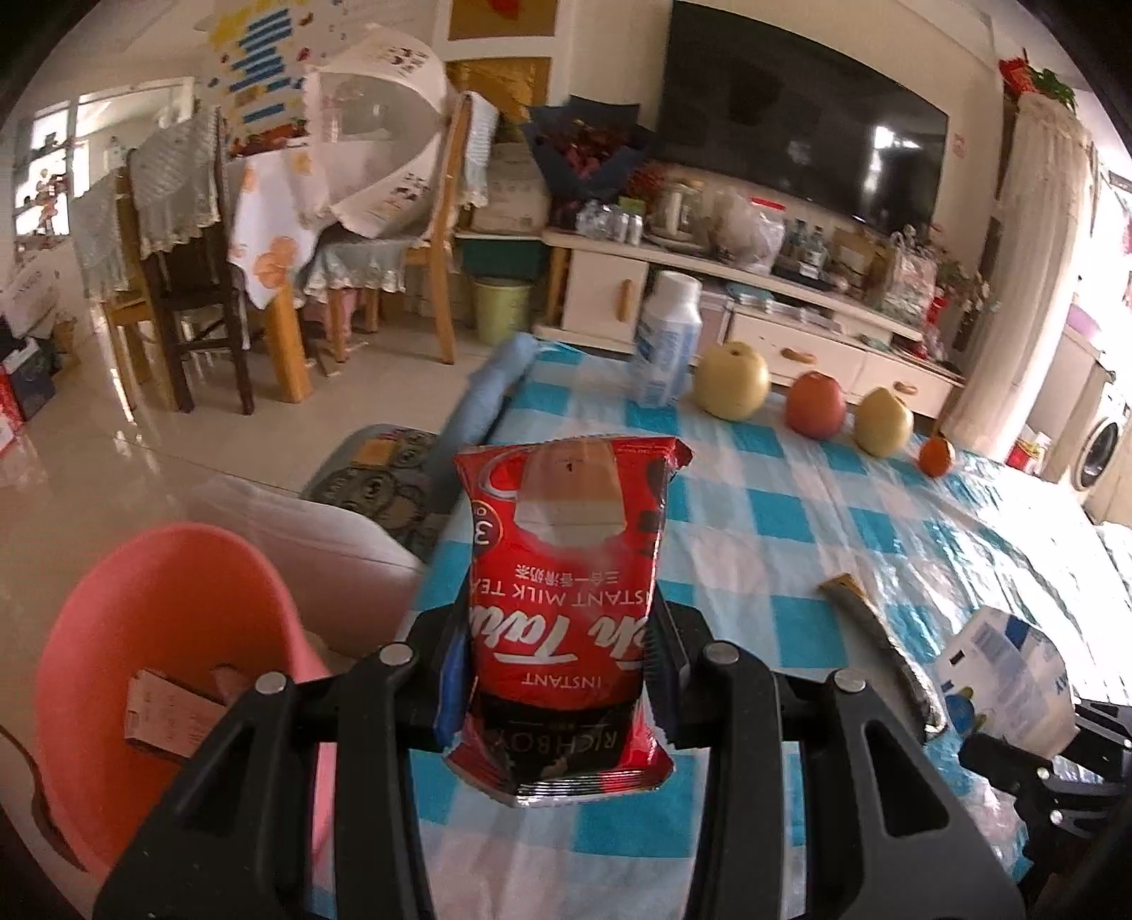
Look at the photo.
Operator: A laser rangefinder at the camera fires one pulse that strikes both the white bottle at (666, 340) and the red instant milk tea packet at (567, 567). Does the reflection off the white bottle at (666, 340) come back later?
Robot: yes
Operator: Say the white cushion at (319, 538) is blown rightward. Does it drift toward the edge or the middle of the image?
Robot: the middle
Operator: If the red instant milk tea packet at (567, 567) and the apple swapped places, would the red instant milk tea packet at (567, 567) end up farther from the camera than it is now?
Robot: yes
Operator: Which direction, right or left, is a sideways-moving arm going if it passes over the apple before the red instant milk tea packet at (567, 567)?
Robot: left
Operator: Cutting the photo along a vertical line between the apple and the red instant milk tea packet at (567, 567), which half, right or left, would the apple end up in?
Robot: right
